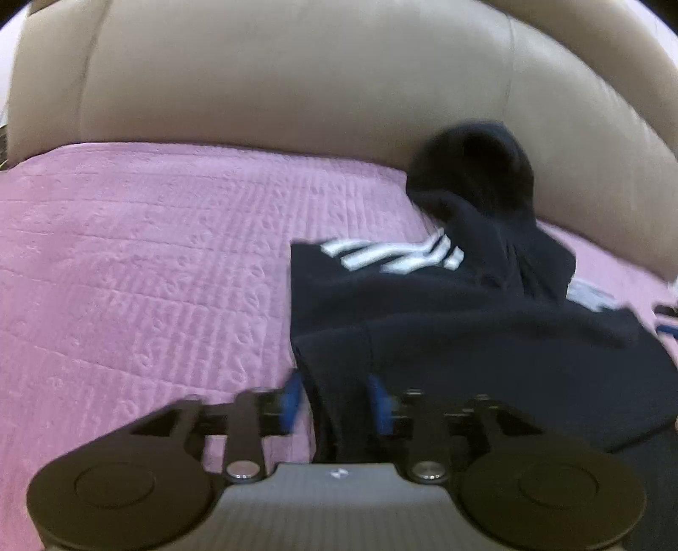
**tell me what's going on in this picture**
a gripper is pointed at a black piece of clothing with white stripes lying on a pink bedspread, with a padded beige headboard behind it.

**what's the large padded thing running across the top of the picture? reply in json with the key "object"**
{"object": "headboard"}

**The spot at pixel x=259, y=362 — depth in cm? Round it.**
Approx. 21cm.

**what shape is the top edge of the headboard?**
it's curved, sloping down toward the right.

